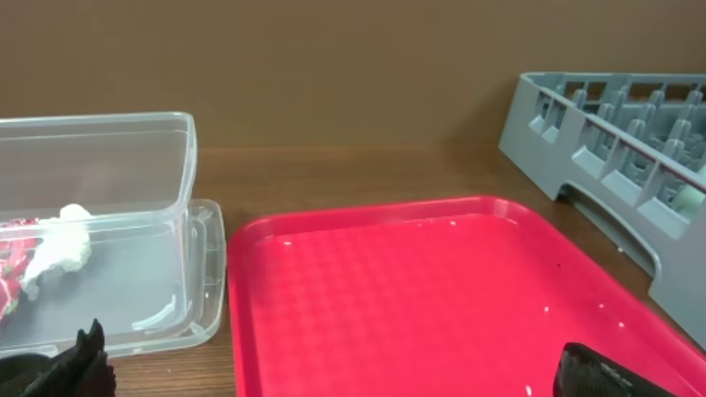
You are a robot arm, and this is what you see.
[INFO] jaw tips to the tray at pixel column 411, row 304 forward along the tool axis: 217 mm
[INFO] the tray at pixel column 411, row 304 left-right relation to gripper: Right
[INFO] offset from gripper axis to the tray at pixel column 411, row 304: Right by 61 mm and down by 155 mm
